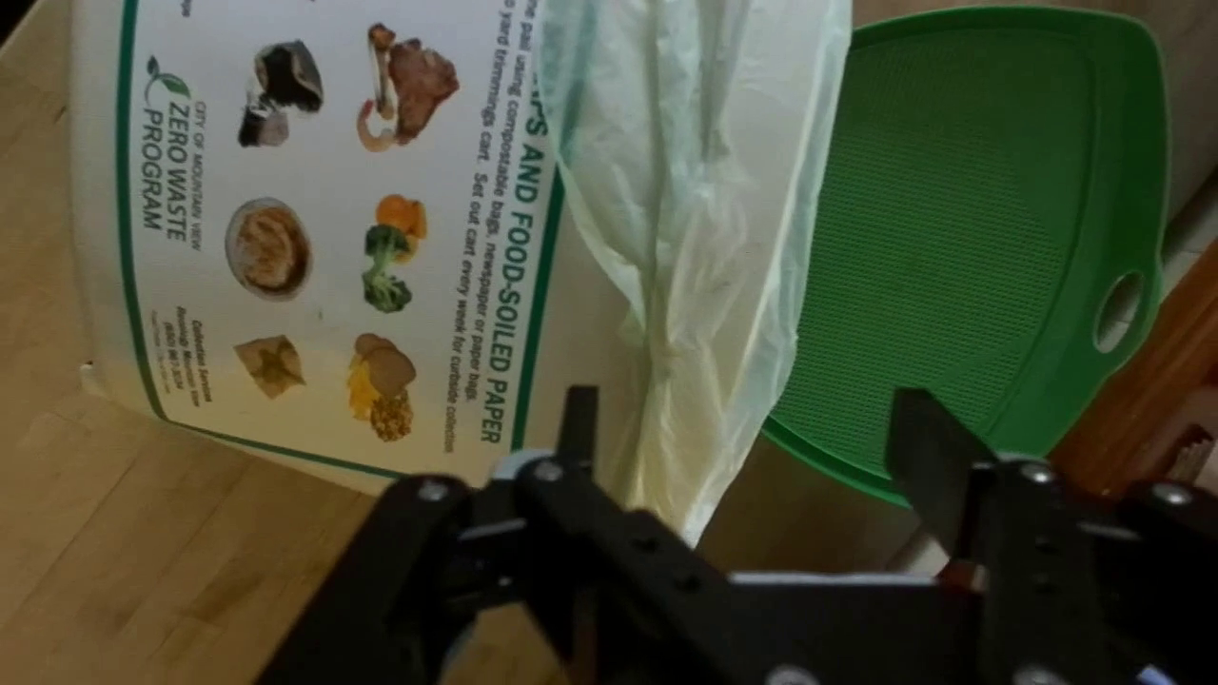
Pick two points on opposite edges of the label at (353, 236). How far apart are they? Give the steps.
Actual span ≈ 13.1 cm
Endpoints: (121, 236), (554, 236)
Span in the image = 554 - 121 = 433 px
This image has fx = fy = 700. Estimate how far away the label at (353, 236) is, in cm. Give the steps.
Depth = focal length · actual span / span in the image = 700 · 13.1 / 433 = 21.2 cm
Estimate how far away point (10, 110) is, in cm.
30.2
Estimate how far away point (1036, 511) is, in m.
0.105
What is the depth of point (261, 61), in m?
0.196
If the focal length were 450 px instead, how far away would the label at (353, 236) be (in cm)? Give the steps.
Depth = focal length · actual span / span in the image = 450 · 13.1 / 433 = 13.6 cm
